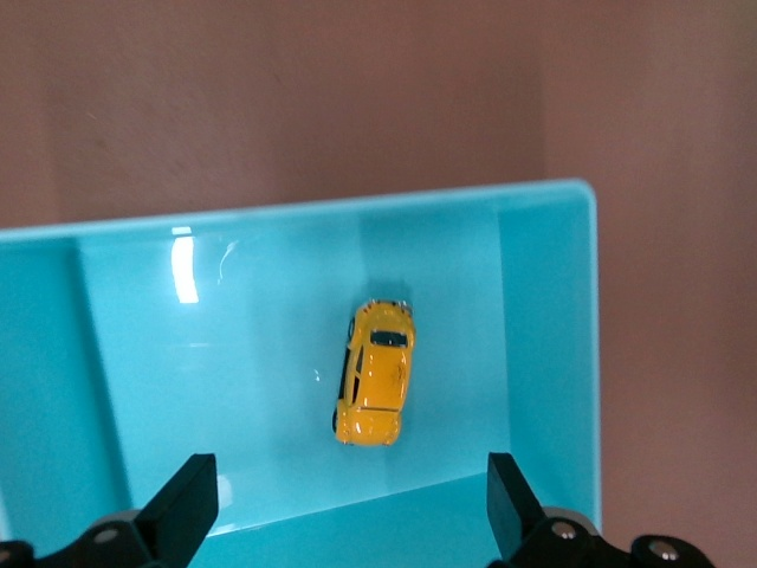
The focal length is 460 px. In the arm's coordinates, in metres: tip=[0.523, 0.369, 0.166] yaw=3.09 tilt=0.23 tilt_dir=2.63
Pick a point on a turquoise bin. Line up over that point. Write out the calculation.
Turquoise bin: at (163, 340)
Where the gripper would land: (319, 333)
Offset right in the picture ≈ -0.103 m
Offset up in the picture ≈ 0.005 m
Picture right, in the arm's axes = (cos(yaw), sin(yaw)) = (cos(3.09), sin(3.09)) = (-0.999, 0.052)
Picture up, in the arm's axes = (-sin(yaw), cos(yaw)) = (-0.052, -0.999)
Move = offset right * picture right + offset up * picture up = -0.103 * (-0.999, 0.052) + 0.005 * (-0.052, -0.999) = (0.103, -0.010) m
Target = tip + move = (0.523, 0.369) + (0.103, -0.010) = (0.626, 0.359) m
Distance to move = sqrt(0.103^2 + (-0.010)^2) = 0.103 m
Lined up to begin with (within 0.02 m)? 0.103 >= 0.02, so no
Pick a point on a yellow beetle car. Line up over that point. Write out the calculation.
Yellow beetle car: at (367, 419)
Where the gripper would land: (319, 333)
Offset right in the picture ≈ 0.028 m
Offset up in the picture ≈ -0.053 m
Picture right, in the arm's axes = (cos(yaw), sin(yaw)) = (cos(3.09), sin(3.09)) = (-0.999, 0.052)
Picture up, in the arm's axes = (-sin(yaw), cos(yaw)) = (-0.052, -0.999)
Move = offset right * picture right + offset up * picture up = 0.028 * (-0.999, 0.052) + (-0.053) * (-0.052, -0.999) = (-0.025, 0.054) m
Target = tip + move = (0.523, 0.369) + (-0.025, 0.054) = (0.498, 0.423) m
Distance to move = sqrt((-0.025)^2 + 0.054^2) = 0.060 m
Lined up to begin with (within 0.02 m)? 0.060 >= 0.02, so no
